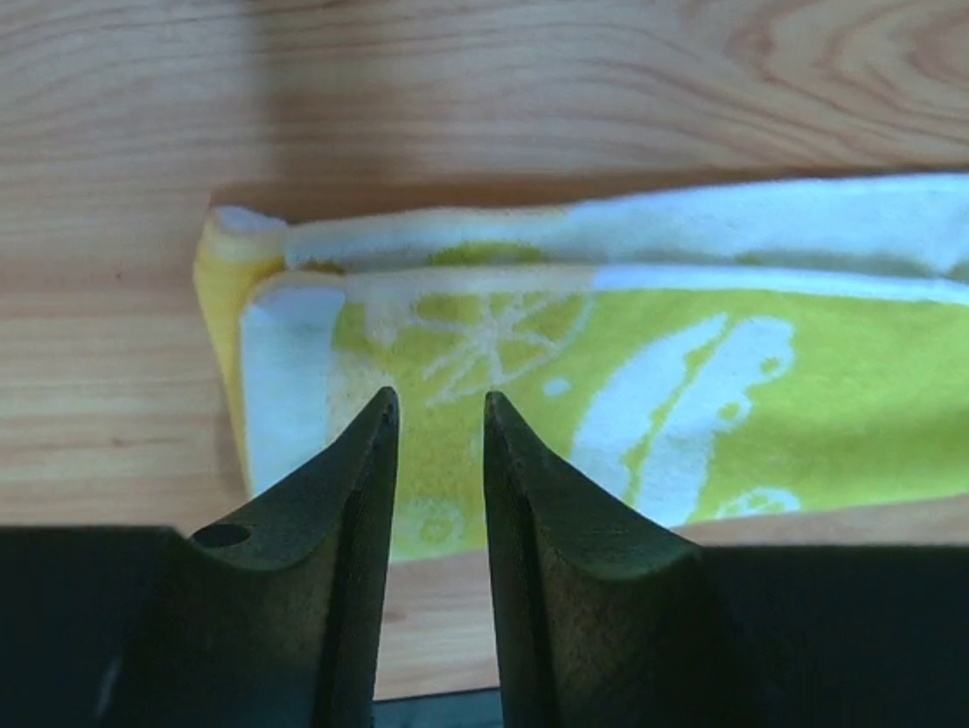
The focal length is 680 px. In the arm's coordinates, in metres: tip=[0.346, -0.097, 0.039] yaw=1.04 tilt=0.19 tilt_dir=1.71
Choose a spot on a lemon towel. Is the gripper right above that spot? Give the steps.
Lemon towel: pixel (714, 392)
Going straight down, the gripper lands at: (427, 343)
Error right in the image ≈ 0.083 m
Error up in the image ≈ -0.033 m
Image right, in the arm's axes = (cos(yaw), sin(yaw)) = (cos(1.04), sin(1.04)) = (0.506, 0.862)
Image up, in the arm's axes = (-sin(yaw), cos(yaw)) = (-0.862, 0.506)
Move = error right × image right + error up × image up = 0.083 × (0.506, 0.862) + (-0.033) × (-0.862, 0.506) = (0.070, 0.055) m
Target = tip + move = (0.346, -0.097) + (0.070, 0.055) = (0.416, -0.042) m
Length of the move = √(0.070² + 0.055²) = 0.089 m
Lined up (within 0.02 m)? 0.089 ≥ 0.02, so no
